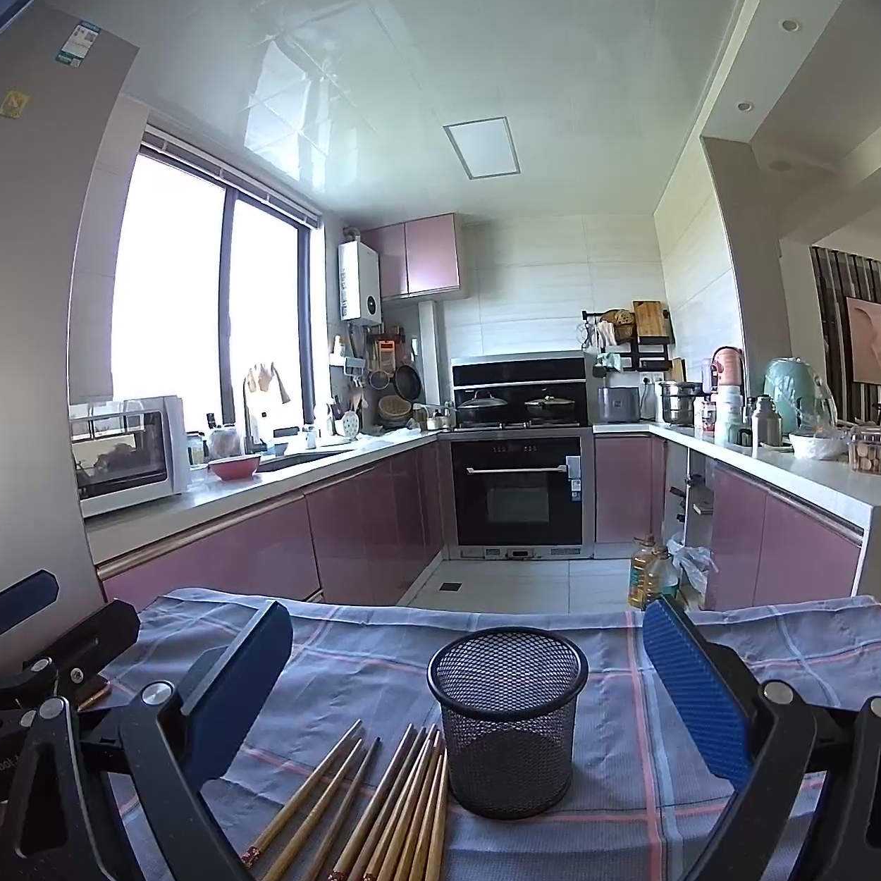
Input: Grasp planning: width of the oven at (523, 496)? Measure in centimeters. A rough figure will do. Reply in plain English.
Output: I'd put it at 82 cm.
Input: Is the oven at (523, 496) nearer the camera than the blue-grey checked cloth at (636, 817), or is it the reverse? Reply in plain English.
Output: Pretty sure it's the blue-grey checked cloth.
